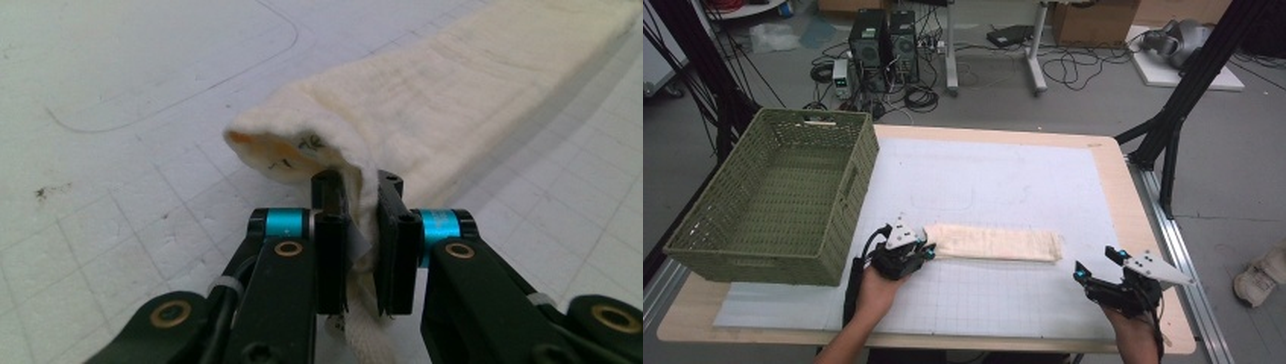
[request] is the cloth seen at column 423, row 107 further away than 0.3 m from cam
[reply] no
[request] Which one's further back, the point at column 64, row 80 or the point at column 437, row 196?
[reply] the point at column 64, row 80
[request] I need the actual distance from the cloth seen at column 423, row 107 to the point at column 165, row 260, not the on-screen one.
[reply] 0.12 m
